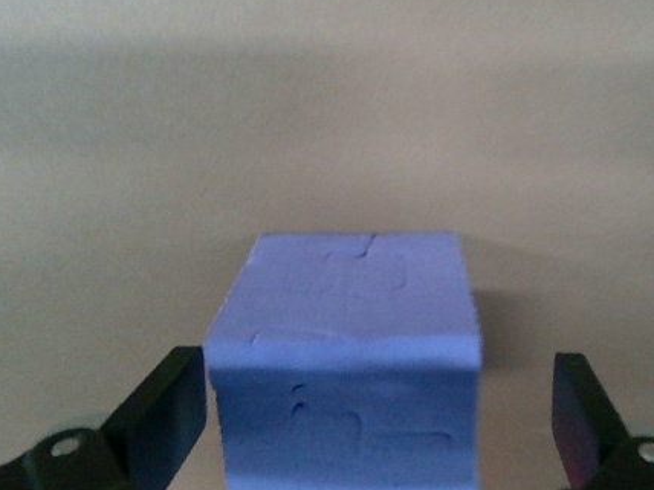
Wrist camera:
Operator: wrist camera vertical offset from the gripper axis to the small purple foam cube at [346, 380]
Answer in cm.
Robot: 1.8 centimeters up
